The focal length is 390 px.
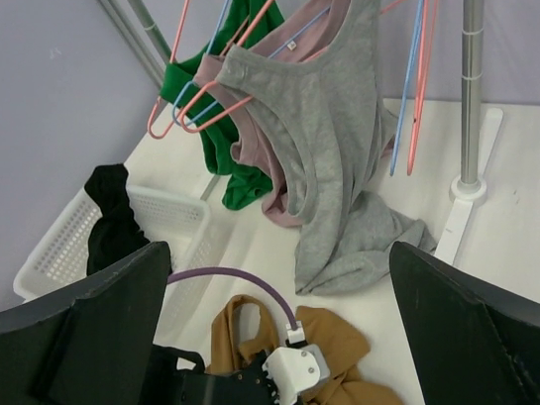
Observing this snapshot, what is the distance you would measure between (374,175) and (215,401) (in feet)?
1.684

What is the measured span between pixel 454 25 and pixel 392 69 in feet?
0.493

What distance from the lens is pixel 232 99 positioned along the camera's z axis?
51.9 centimetres

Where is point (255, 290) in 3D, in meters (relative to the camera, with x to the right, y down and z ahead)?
(-0.026, 0.153, 0.680)

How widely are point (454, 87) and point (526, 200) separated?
0.269m

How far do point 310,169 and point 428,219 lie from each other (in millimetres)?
238

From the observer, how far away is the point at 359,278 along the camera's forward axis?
58.7 cm

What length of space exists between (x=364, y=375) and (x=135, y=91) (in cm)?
89.8

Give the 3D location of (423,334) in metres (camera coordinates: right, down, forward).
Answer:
(0.045, 0.039, 0.113)

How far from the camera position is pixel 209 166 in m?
0.657

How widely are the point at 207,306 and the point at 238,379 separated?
1.140ft

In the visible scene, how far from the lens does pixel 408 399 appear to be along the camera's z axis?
0.510 metres

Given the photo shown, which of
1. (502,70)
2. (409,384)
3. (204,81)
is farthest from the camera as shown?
(502,70)

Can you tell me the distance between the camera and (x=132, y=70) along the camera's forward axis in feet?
3.387

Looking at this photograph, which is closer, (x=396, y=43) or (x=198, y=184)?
(x=396, y=43)

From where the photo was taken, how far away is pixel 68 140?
3.022 feet

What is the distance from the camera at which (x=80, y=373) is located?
86 mm

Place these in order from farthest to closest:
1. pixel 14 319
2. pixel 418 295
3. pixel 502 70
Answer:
pixel 502 70, pixel 418 295, pixel 14 319

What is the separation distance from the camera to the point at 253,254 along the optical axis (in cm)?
72.3

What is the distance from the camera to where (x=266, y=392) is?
1.217ft

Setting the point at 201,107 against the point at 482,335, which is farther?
the point at 201,107

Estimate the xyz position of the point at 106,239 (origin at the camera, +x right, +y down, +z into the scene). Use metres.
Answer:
(-0.334, 0.075, 0.803)
